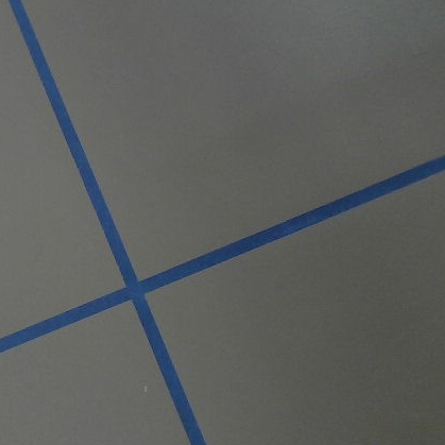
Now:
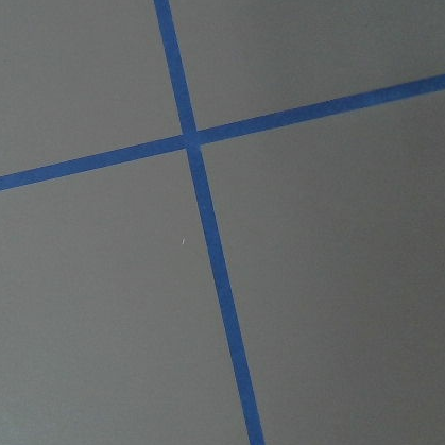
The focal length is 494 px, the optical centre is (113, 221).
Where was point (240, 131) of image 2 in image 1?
[178, 275]
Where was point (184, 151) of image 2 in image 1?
[130, 302]
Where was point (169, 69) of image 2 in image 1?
[104, 230]
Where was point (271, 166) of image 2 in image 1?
[212, 303]
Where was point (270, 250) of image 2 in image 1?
[228, 384]
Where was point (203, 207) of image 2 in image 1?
[158, 352]
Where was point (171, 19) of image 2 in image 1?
[98, 186]
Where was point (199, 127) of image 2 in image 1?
[140, 278]
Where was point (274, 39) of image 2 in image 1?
[192, 188]
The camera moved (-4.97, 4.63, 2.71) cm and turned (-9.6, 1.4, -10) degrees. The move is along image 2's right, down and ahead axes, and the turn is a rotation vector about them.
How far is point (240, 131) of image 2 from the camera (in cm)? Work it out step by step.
Match in image 1: (178, 275)
Lens distortion: small
Without the rotation = (178, 275) rotated by (9.6, -1.4, 10) degrees = (162, 202)
Disparity in x = 162 - 240 = -78 px
Pixels from centre = 162 - 113 = 49 px
Depth = (focal length × move right - pixels from centre × move ahead) / disparity = (494 × (-4.97) - 49 × 2.71) / (-78) = (-2455.18 - 132.79) / (-78) = -2587.97 / (-78) = 33.2 cm
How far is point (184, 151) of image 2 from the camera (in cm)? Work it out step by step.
Match in image 1: (130, 302)
Lens distortion: small
Without the rotation = (130, 302) rotated by (9.6, -1.4, 10) degrees = (111, 220)
Disparity in x = 111 - 184 = -73 px
Pixels from centre = 111 - 113 = -2 px
Depth = (focal length × move right - pixels from centre × move ahead) / disparity = (494 × (-4.97) - (-2) × 2.71) / (-73) = (-2455.18 - (-5.42)) / (-73) = -2449.76 / (-73) = 33.6 cm
